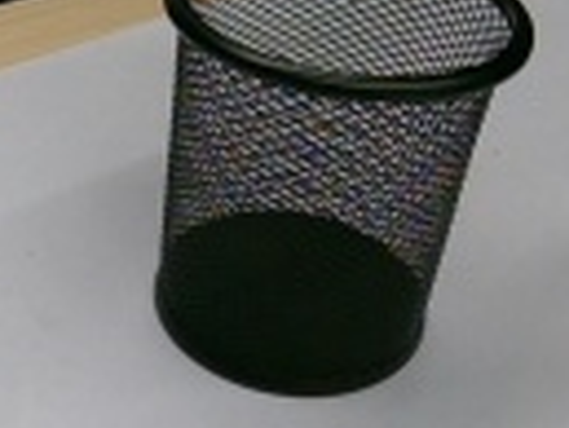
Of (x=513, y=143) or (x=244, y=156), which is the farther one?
(x=513, y=143)

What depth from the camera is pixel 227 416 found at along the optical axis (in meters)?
0.258

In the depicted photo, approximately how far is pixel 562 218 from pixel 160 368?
169mm

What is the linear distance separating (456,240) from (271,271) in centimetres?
11.2

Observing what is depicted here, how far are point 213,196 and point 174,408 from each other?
60 mm

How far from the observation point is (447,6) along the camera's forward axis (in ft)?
0.891

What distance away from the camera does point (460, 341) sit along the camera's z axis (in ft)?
0.976

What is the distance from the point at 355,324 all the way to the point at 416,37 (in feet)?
0.272

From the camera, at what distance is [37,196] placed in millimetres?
330

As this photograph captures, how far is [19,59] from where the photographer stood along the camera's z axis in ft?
1.484

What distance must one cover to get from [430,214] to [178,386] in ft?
0.272

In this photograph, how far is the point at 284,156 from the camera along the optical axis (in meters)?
0.228

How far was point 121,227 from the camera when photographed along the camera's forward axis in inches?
12.68

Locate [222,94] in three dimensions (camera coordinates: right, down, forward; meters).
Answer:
(-0.015, -0.027, 0.229)

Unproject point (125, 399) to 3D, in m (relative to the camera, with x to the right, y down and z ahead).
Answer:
(-0.044, 0.051, 0.258)

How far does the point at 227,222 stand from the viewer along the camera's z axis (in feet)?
0.805

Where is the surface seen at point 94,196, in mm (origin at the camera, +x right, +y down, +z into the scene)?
(-67, -6, 334)

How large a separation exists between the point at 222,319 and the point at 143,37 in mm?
214

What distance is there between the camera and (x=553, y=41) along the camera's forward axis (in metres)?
0.489
